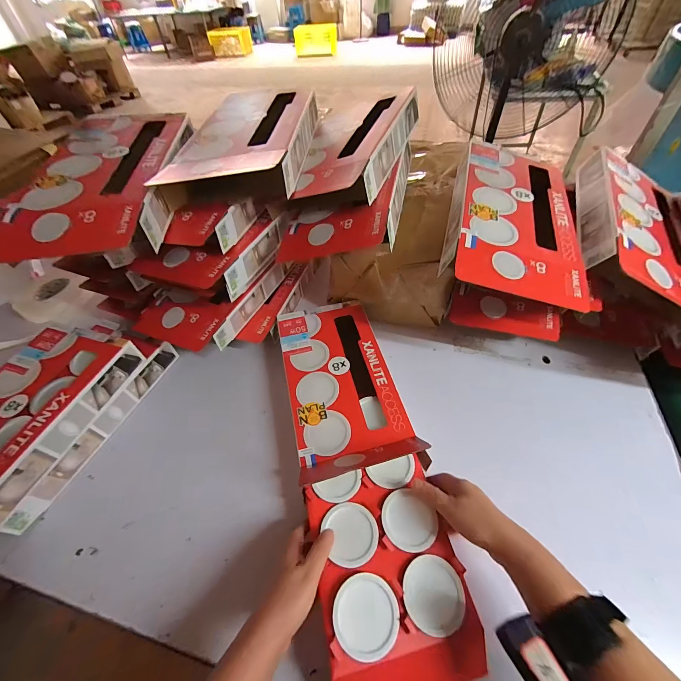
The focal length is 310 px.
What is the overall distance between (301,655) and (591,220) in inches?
30.72

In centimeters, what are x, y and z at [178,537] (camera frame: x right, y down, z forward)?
(-25.6, 31.1, 48.8)

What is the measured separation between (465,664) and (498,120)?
2.000 metres

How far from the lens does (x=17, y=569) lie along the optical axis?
458 millimetres

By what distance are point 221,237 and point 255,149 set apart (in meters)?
0.134

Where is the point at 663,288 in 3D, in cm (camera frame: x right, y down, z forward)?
(46.6, -7.5, 44.7)

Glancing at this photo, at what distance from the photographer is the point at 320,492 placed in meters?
0.434

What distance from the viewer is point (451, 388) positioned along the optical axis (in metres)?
0.603

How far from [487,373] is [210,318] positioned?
551 millimetres

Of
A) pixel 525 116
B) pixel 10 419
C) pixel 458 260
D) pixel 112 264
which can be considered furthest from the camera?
pixel 525 116

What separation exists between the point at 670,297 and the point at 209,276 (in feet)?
2.219

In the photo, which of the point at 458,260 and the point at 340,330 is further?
the point at 340,330

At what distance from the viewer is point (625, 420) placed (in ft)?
1.741

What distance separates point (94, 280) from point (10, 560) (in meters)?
0.472

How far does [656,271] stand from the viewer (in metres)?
0.455

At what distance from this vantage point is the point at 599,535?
0.454 m

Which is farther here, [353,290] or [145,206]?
[353,290]

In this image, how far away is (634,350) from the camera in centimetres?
61.2

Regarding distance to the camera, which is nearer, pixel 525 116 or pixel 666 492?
pixel 666 492

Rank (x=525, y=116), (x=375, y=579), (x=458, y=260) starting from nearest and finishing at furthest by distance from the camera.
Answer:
(x=375, y=579)
(x=458, y=260)
(x=525, y=116)

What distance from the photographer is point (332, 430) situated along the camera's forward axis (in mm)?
489

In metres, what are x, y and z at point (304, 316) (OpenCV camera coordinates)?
(-0.075, -0.049, 0.648)

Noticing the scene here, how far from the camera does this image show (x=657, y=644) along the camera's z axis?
380mm
